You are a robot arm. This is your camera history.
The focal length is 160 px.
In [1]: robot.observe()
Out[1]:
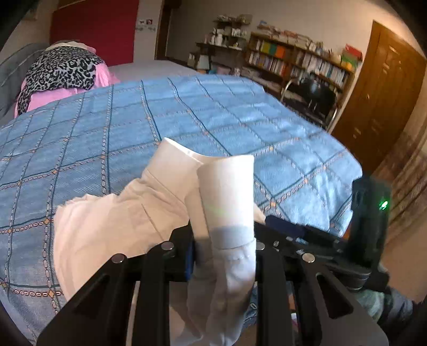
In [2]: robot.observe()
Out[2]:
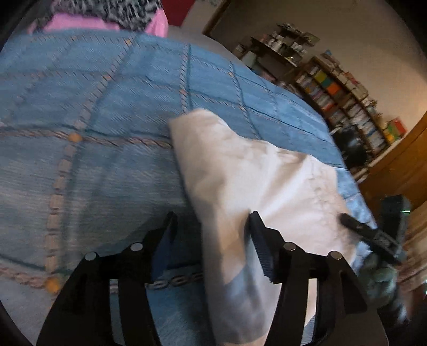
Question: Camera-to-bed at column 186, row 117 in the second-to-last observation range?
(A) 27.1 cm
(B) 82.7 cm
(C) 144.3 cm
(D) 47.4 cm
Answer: D

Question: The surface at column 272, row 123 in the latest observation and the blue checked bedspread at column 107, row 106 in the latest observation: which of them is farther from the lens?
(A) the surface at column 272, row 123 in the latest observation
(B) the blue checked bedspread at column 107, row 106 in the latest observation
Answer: A

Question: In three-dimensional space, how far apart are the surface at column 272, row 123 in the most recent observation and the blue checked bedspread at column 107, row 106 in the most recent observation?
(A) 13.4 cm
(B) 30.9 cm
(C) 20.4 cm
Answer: B

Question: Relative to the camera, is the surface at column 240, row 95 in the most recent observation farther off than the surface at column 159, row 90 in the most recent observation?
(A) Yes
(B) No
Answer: A

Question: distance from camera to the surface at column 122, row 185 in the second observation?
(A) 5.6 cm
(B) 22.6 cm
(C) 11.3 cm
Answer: C

